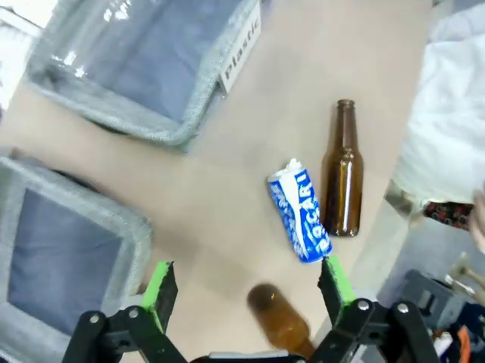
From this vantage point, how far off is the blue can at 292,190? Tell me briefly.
The distance between the lens and the blue can at 292,190 is 328 mm.
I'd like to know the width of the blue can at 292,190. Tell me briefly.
The blue can at 292,190 has a width of 51 mm.
